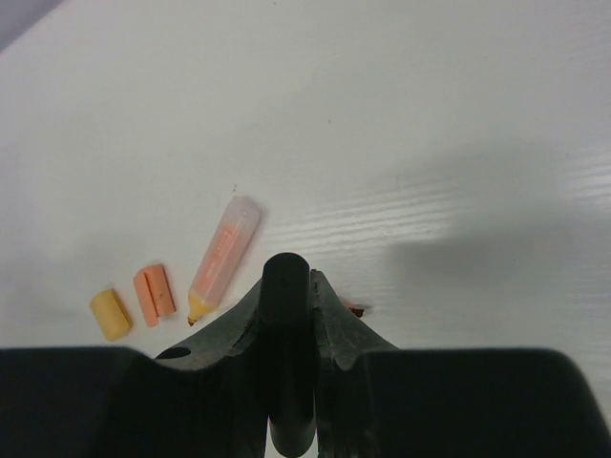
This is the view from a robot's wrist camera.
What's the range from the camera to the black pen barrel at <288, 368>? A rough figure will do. 95 millimeters
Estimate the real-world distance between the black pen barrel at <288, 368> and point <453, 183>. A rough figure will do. 122 millimeters
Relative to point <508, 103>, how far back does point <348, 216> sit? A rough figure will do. 43 millimeters
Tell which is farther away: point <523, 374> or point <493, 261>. point <493, 261>
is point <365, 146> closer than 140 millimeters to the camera no
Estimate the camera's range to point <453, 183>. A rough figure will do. 175 millimeters
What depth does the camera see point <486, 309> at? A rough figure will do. 172 millimeters
